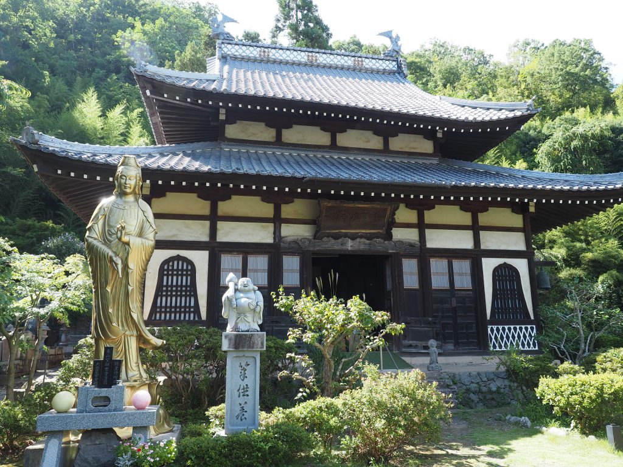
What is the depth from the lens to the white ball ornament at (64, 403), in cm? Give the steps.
Edges: (51, 401), (75, 401)
Physical size across the view ≈ 27.6 cm
Apparent size = 75 - 51 = 24 px
Focal length ≈ 430 px
Depth = focal length * physical size / apparent size = 430 * 27.6 / 24 = 494.5 cm
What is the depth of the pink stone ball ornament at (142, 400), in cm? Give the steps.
Edges: (141, 389), (141, 409)
Physical size across the view ≈ 24.6 cm
Apparent size = 409 - 389 = 20 px
Depth = focal length * physical size / apparent size = 430 * 24.6 / 20 = 528.9 cm
